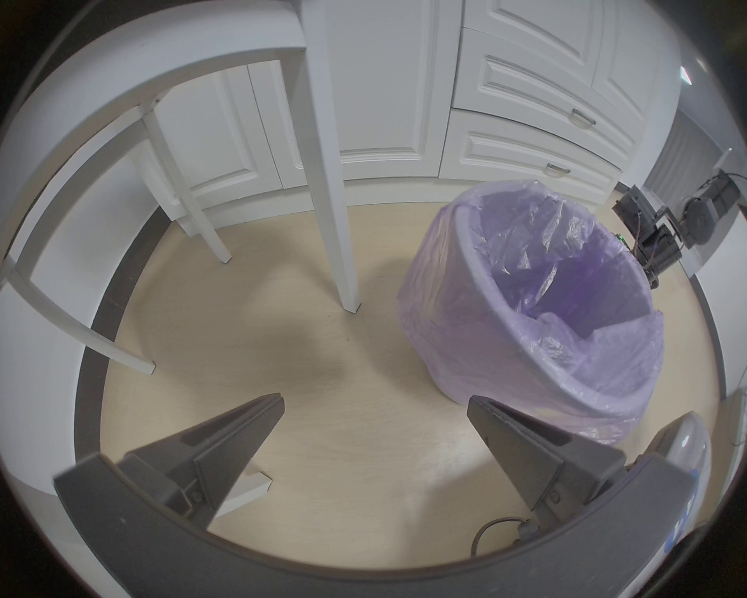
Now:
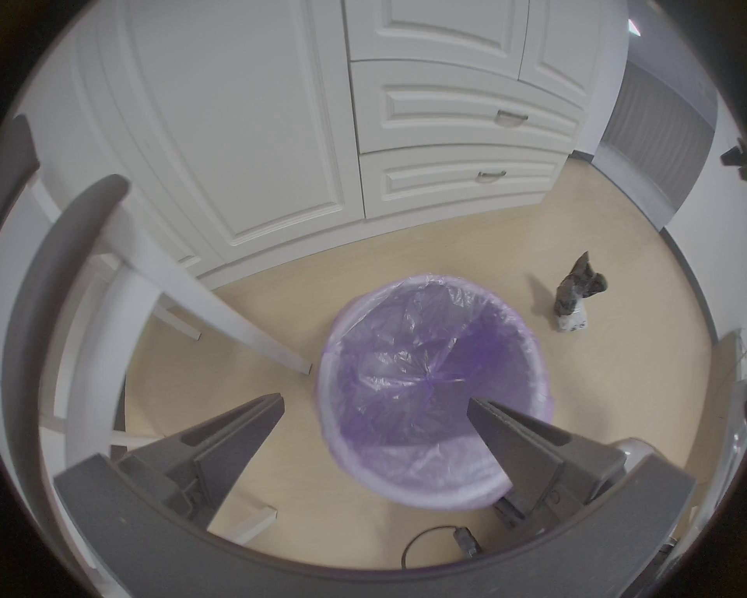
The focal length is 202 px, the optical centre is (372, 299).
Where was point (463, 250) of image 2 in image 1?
hidden
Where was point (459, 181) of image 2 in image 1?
[529, 166]
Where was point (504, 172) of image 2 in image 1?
[569, 170]
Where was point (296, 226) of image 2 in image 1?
[370, 164]
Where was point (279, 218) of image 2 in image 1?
[355, 151]
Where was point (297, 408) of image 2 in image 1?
[334, 349]
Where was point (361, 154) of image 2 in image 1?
[453, 108]
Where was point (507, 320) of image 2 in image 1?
[612, 248]
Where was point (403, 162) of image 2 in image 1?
[487, 130]
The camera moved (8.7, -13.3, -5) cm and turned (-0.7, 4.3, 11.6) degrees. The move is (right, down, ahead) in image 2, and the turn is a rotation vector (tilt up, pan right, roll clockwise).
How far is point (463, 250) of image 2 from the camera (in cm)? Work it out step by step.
In image 1: hidden, so can't triangulate
Estimated depth ≈ 55.8 cm
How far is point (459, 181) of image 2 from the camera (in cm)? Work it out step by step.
In image 1: (529, 166)
Lens distortion: too large to triangulate
Estimated depth ≈ 49.6 cm
